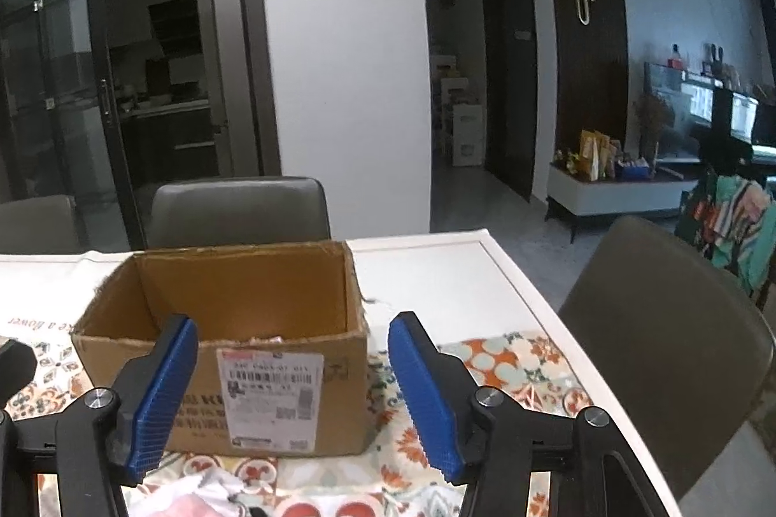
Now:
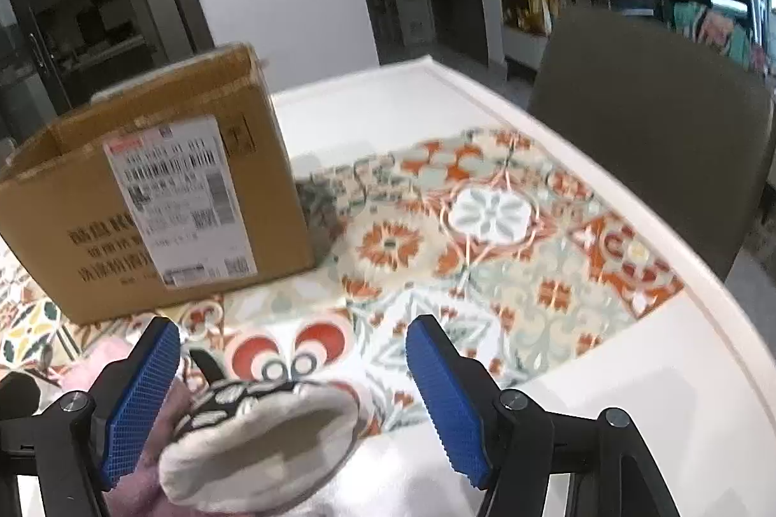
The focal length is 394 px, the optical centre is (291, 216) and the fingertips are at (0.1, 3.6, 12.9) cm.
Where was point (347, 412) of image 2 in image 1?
out of view
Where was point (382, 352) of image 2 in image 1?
out of view
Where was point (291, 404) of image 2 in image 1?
out of view
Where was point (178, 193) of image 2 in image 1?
[271, 394]
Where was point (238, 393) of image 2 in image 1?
out of view
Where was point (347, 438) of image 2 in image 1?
out of view
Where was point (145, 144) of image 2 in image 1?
[256, 359]
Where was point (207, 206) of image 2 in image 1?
[291, 407]
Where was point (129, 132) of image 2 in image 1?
[244, 347]
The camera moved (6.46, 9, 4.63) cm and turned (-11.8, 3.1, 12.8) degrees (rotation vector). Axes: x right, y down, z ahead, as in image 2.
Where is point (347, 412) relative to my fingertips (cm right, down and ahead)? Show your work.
Match in image 1: out of view, so can't triangulate
Depth: about 17.6 cm
Right of the camera: about 2.8 cm
Down from the camera: about 9.7 cm
From the fingertips = (right, down, depth) - fingertips = (2.8, 9.7, 17.6) - (0.1, 3.6, 12.9) = (2.7, 6.1, 4.7) cm
Would the fingertips close on that exact spot? no
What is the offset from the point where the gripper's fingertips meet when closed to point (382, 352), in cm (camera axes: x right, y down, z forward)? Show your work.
Match in image 1: out of view, so can't triangulate
Depth: about 22.4 cm
Right of the camera: about 5.5 cm
Down from the camera: about 8.2 cm
From the fingertips = (right, down, depth) - fingertips = (5.5, 8.2, 22.4) - (0.1, 3.6, 12.9) = (5.4, 4.6, 9.5) cm
Would the fingertips close on that exact spot? no
